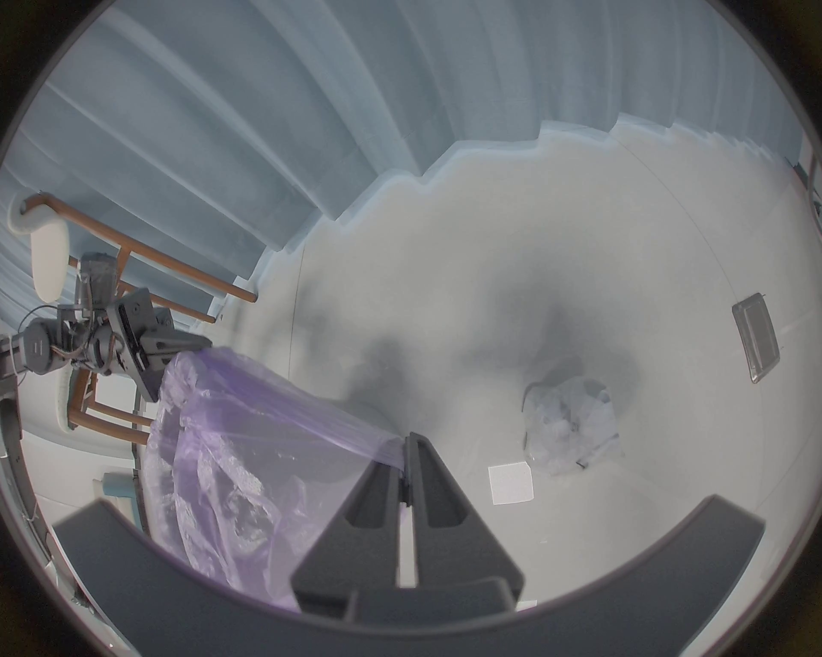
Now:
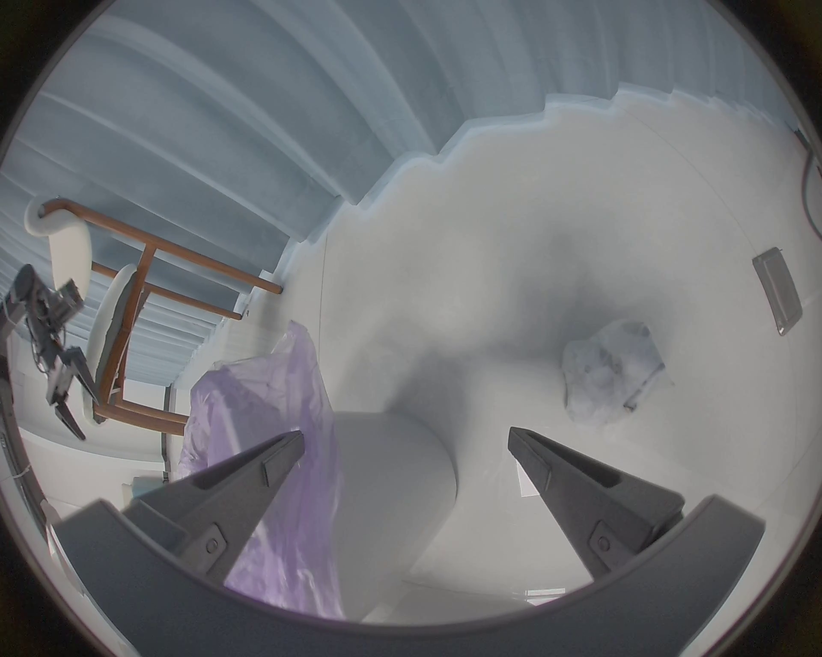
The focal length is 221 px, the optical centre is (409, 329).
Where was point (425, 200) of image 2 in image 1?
[404, 222]
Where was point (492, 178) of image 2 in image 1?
[473, 206]
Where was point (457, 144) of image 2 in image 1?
[443, 165]
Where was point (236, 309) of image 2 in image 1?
[210, 312]
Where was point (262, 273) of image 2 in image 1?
[237, 280]
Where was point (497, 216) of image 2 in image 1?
[474, 248]
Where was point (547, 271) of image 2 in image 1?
[518, 312]
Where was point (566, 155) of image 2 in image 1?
[551, 188]
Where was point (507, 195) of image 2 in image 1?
[487, 226]
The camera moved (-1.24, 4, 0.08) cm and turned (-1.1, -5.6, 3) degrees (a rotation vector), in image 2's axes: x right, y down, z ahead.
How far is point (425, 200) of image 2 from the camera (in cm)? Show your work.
In image 1: (404, 222)
Lens distortion: too large to triangulate
Depth by eye ≈ 40.4 cm
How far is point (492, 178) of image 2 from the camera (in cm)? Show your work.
In image 1: (473, 206)
Lens distortion: too large to triangulate
Depth by eye ≈ 33.6 cm
